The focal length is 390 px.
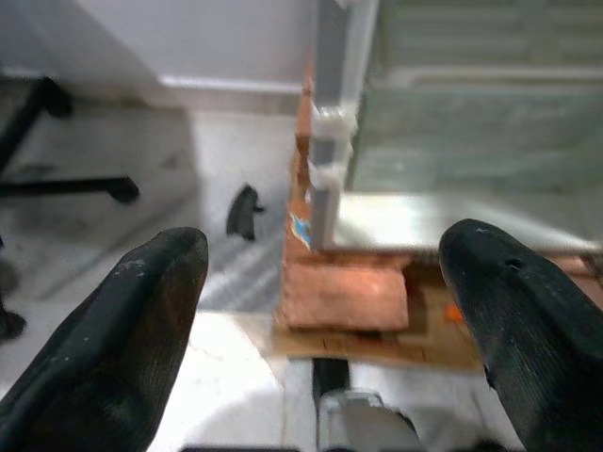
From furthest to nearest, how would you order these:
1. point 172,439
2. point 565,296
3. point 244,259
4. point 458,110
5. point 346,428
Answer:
point 244,259
point 172,439
point 458,110
point 346,428
point 565,296

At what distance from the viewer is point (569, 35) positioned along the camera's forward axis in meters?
0.335

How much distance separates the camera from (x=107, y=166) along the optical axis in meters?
0.854

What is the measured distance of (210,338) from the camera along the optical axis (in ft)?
2.319

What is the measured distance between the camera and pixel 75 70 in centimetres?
83.0

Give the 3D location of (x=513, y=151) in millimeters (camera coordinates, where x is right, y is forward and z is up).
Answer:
(250, 447, 92)

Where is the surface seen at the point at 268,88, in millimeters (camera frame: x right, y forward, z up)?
(-73, 827, 305)

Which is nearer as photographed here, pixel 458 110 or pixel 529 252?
pixel 529 252

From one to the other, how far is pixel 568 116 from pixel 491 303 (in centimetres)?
40.2

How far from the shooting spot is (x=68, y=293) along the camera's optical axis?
2.542 feet

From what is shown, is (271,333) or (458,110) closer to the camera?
(458,110)

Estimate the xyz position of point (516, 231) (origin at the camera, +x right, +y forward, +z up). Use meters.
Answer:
(0.294, 0.520, -0.003)

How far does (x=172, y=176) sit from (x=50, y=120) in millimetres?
337

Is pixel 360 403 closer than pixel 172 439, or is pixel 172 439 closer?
pixel 360 403

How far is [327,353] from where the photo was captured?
0.649 meters

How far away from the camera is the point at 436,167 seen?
48.0 cm

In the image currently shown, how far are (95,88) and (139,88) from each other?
108 millimetres

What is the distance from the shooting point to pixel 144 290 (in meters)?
0.066

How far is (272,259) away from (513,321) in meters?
0.705

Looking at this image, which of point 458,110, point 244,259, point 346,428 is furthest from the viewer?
point 244,259

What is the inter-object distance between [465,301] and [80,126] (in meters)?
1.001

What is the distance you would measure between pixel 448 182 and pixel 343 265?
0.666 feet

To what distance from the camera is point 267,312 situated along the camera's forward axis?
723 millimetres
